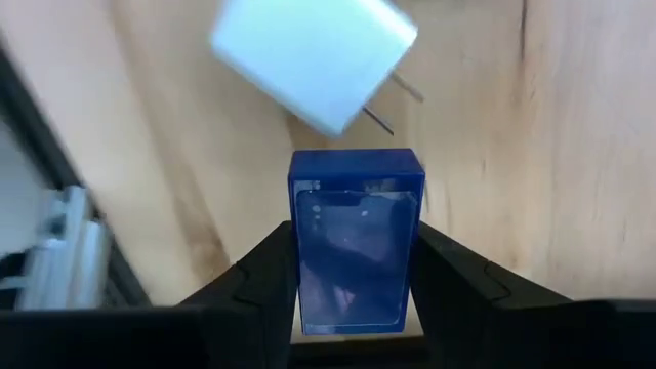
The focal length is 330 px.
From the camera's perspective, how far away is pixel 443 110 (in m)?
0.12

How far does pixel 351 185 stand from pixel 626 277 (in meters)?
0.14

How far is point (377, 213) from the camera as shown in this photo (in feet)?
0.30

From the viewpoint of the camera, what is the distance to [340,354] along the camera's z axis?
0.563 ft

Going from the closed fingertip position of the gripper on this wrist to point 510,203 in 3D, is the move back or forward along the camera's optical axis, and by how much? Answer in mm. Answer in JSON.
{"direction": "forward", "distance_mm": 21}

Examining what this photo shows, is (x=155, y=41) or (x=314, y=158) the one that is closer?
(x=314, y=158)

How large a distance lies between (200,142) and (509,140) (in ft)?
0.39

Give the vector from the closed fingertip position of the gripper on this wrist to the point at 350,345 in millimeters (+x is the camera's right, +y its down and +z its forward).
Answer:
(2, 67, 64)

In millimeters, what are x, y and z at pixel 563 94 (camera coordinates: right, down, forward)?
(79, -29, 111)

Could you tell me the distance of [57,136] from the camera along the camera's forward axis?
140 millimetres

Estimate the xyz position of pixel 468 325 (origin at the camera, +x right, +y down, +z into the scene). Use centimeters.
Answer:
(2.8, 2.9, 6.6)

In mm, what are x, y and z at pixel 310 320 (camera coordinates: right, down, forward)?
(-5, 45, 107)

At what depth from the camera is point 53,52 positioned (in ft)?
0.41

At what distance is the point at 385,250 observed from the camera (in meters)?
0.10

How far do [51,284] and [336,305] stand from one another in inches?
4.78

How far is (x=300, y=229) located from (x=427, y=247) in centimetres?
3.4

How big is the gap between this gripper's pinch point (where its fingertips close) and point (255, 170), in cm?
5.3

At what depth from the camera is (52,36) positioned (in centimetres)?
12.1

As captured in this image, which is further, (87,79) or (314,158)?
(87,79)

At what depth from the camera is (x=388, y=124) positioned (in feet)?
0.40

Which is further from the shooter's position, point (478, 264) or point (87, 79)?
point (87, 79)

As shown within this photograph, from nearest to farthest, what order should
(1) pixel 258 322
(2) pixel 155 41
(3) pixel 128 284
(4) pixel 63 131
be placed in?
(1) pixel 258 322 → (2) pixel 155 41 → (4) pixel 63 131 → (3) pixel 128 284

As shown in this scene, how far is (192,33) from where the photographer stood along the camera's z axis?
0.378ft

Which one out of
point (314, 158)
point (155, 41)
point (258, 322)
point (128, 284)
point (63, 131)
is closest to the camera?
point (258, 322)

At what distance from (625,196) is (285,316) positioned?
0.13m

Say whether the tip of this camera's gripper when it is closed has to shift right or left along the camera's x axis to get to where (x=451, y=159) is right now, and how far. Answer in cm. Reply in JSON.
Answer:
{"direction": "right", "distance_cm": 3.7}
